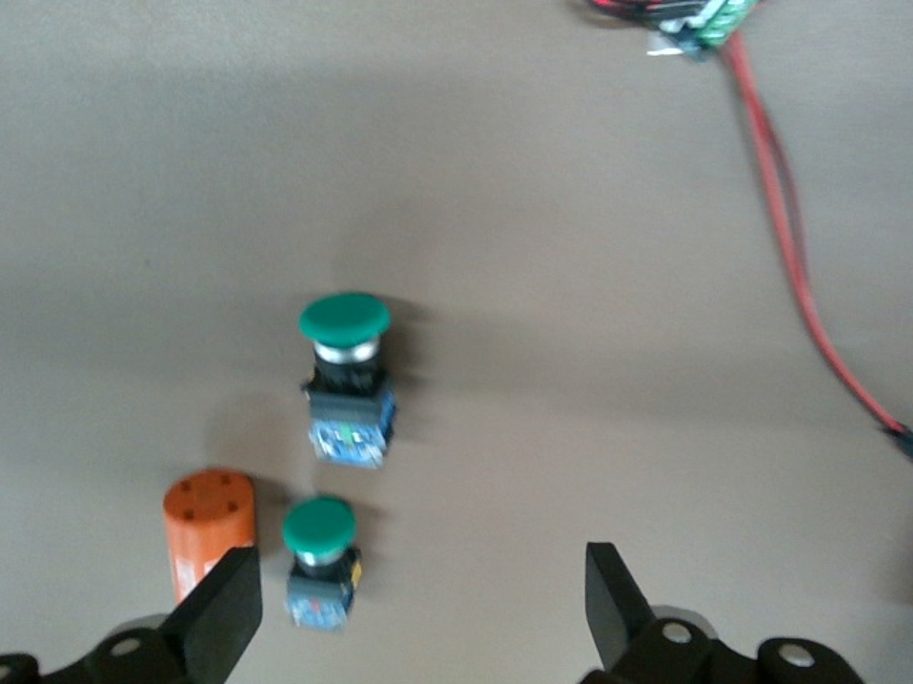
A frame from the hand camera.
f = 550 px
Across, is the green cap @ 318,527 bigger than 0.086 metres? (Y/N)
N

Does the green button @ 340,321 fit in 0.08 metres of space side to side? (Y/N)
Y

In three-dimensional space, how far apart are the green button @ 340,321 and the orange cylinder @ 207,506? Measure in m.
0.138 metres

Out of the orange cylinder and the green button @ 340,321, which is closer in?
the green button

